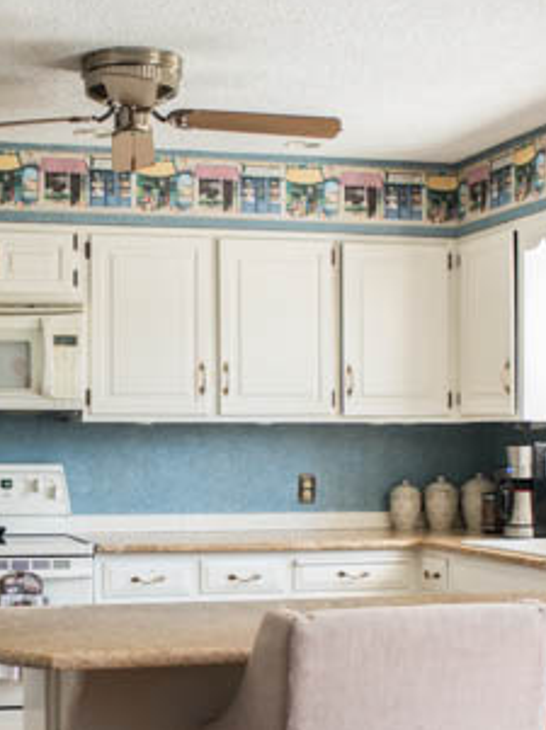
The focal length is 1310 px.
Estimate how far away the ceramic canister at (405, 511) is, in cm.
556.2
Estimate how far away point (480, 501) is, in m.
5.521
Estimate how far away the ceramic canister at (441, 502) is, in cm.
552.3
